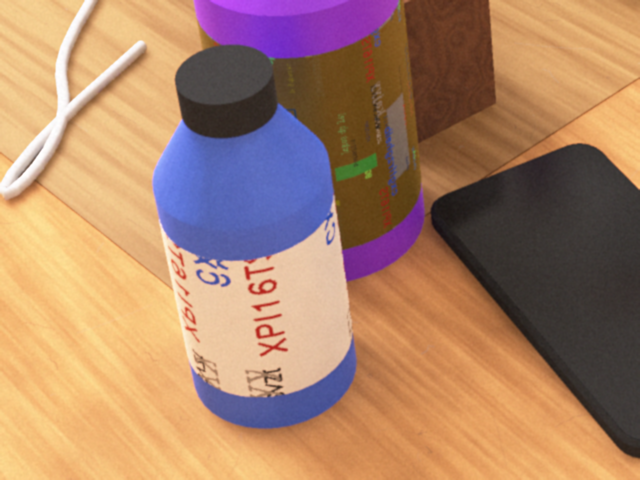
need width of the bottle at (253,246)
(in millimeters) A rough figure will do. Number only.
55
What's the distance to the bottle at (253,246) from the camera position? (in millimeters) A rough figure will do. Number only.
651
